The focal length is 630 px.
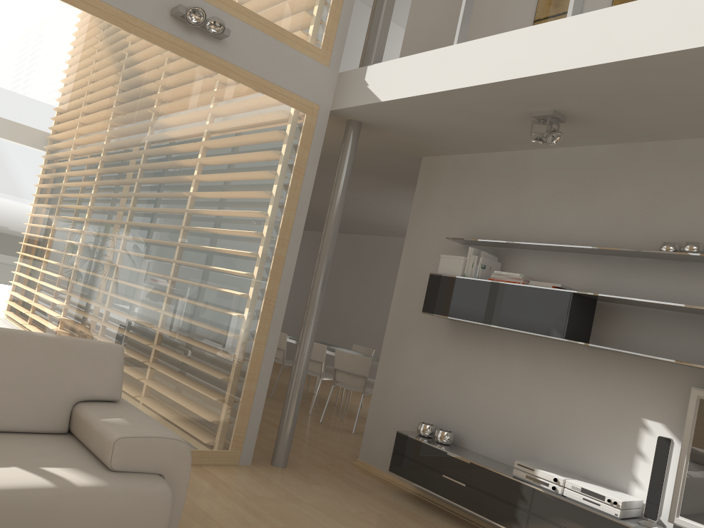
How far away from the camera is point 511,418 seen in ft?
14.2

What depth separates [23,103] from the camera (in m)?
3.48

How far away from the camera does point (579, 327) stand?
394 centimetres

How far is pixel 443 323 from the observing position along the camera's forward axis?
16.3 ft

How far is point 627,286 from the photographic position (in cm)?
392

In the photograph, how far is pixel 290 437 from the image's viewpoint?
474 centimetres

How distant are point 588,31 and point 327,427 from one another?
4.75 metres

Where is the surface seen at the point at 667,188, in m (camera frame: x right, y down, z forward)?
(1.93, -0.46, 3.87)

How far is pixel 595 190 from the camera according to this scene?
4231 millimetres

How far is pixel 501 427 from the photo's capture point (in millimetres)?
4381

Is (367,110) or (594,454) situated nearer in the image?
(594,454)

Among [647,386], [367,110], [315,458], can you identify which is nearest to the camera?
[647,386]

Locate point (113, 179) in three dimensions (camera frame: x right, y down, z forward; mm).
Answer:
(-1437, -510, 3820)

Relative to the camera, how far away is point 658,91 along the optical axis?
3.29m

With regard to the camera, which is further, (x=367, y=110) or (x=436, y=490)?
(x=367, y=110)

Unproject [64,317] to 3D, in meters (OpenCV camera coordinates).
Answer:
(-1.68, 0.32, 3.70)

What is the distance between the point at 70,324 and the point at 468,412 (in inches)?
109

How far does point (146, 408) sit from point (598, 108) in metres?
3.33

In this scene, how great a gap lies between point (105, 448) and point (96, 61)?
230 cm

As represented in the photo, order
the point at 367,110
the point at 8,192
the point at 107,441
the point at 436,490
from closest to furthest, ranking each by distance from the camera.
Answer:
the point at 107,441, the point at 8,192, the point at 436,490, the point at 367,110

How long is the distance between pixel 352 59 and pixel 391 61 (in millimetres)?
4476

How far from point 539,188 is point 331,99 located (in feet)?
5.52
